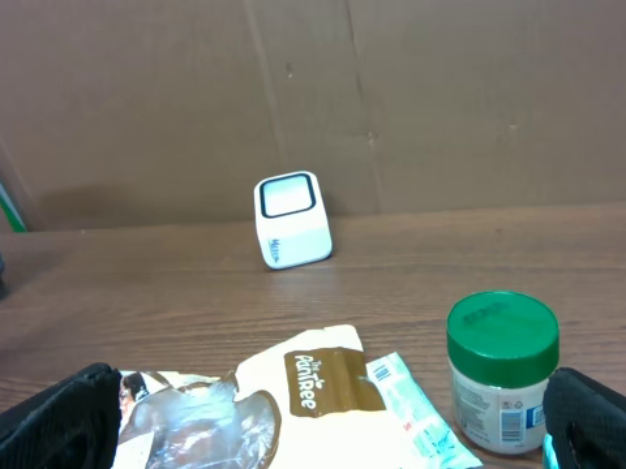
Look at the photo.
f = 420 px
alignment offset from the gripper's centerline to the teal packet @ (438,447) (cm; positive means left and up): [-5.7, -15.3]
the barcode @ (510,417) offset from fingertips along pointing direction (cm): 10.7
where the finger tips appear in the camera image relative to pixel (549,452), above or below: above
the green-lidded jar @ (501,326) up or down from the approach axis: down
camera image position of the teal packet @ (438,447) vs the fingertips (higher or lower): lower
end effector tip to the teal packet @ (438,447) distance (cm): 19.4
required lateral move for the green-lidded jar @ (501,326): right
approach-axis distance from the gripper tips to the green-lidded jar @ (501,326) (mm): 137
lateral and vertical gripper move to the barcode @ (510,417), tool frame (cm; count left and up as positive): [-9.7, -12.8]
